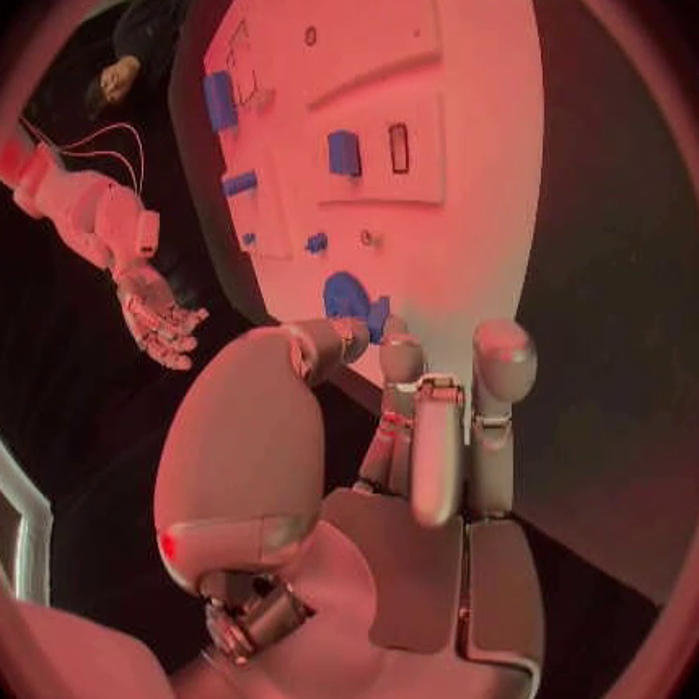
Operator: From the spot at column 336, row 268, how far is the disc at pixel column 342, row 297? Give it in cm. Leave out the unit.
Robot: 2.9
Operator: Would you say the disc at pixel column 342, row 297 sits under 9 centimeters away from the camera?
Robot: no
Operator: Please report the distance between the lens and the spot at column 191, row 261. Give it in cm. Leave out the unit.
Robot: 58.0
